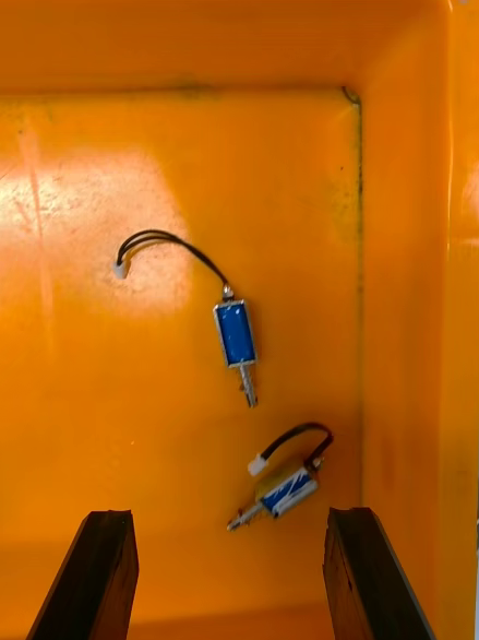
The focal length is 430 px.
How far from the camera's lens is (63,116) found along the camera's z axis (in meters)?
0.191

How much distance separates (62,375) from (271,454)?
0.361 ft

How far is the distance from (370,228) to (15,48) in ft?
0.538

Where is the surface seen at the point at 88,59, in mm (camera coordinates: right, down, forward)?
(-60, -103, 167)

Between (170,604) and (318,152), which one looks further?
(170,604)

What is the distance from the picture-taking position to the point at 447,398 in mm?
155

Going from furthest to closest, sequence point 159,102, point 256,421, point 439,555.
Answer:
point 256,421 > point 159,102 > point 439,555

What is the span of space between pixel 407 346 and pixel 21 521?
0.670 ft

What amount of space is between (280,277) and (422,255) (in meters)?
0.069

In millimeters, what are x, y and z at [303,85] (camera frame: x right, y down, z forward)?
(30, -108, 198)

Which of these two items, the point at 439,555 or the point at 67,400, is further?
the point at 67,400

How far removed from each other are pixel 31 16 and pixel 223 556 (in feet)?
0.821

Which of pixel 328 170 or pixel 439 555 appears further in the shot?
pixel 328 170

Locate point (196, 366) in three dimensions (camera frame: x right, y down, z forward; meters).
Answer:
(-0.021, 0.023, 0.212)

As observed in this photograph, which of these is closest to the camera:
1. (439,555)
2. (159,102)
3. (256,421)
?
(439,555)

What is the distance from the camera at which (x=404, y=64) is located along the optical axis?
165 mm

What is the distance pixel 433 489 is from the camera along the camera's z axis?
162 millimetres

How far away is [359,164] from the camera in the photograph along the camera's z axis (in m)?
0.208

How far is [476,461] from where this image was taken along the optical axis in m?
0.160

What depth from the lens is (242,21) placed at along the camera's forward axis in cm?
14.9

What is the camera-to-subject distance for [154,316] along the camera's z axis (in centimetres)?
20.6

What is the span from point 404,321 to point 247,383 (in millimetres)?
77

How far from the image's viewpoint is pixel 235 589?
230 mm
